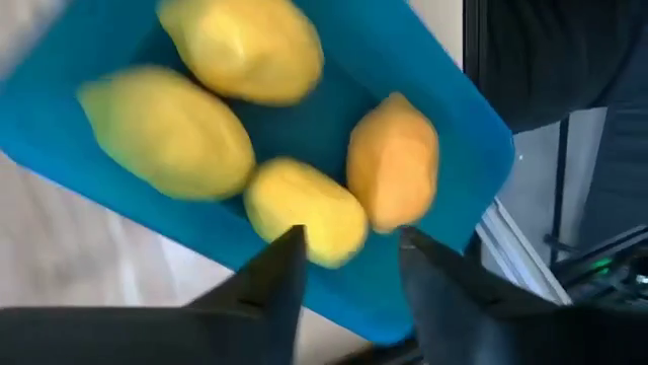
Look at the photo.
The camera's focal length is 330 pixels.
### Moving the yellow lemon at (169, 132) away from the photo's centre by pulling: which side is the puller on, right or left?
left

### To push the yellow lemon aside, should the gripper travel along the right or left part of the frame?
left

